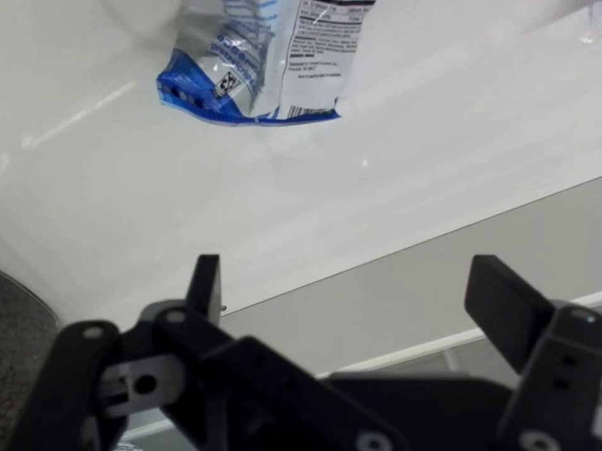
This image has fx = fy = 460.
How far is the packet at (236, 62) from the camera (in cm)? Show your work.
Real size ≈ 10.8 cm
Edges: (168, 62), (352, 62)
Apparent size = 352 - 168 = 184 px
Distance = focal length * real size / apparent size = 460 * 10.8 / 184 = 27.0 cm
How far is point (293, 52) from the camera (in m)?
0.257
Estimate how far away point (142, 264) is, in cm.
45.1
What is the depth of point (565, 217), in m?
0.400
